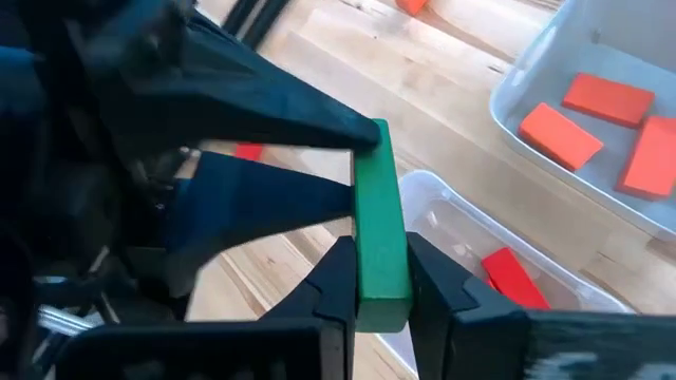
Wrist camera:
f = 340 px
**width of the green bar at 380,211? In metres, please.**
0.014 metres

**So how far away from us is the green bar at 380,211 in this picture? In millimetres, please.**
101 millimetres

